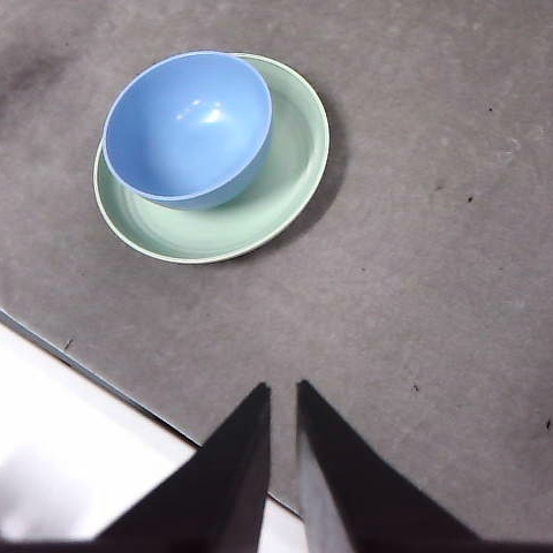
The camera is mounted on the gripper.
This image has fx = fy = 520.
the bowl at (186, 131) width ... 12.8 centimeters
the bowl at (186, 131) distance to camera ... 44.6 centimeters
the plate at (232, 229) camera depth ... 40.9 centimeters
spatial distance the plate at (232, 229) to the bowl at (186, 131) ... 10.4 centimeters
